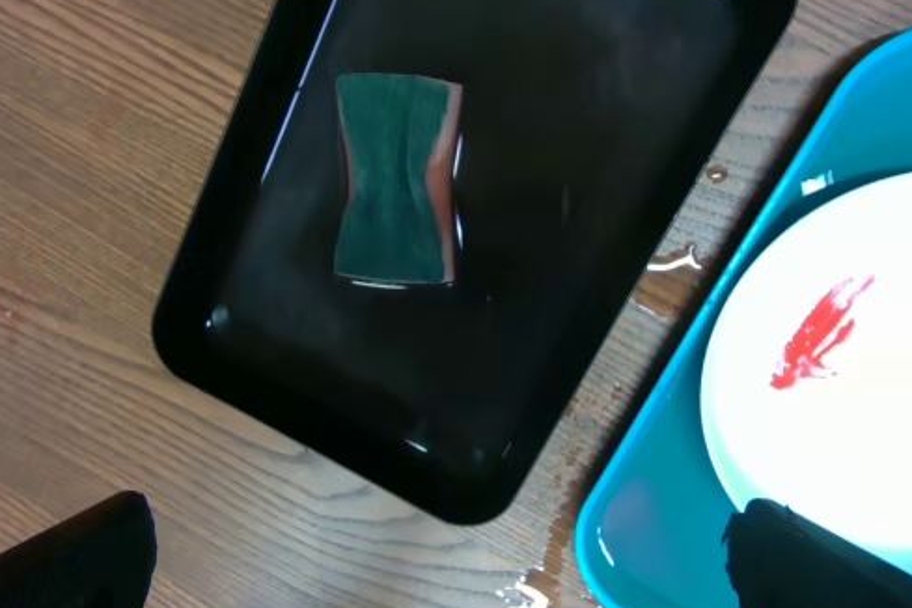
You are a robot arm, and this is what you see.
Input: Considering only the image's vertical axis, to reach the black tray seen at (418, 377), which way does the green sponge need to move?
A: down B: up
Output: A
Input: If the green sponge is moved to line up with the still gripper, must that move be to the right?
A: No B: Yes
Output: B
Input: For the plate seen at (871, 394), the stationary target, which direction must the green sponge be moved horizontally in the image?
A: left B: right
Output: B
Input: To avoid the black tray seen at (418, 377), does the gripper go right or left?
A: right B: left
Output: A
Input: I need the image direction: is the green sponge up or down from the plate seen at (871, 394) in this shot?
A: up B: down
Output: A
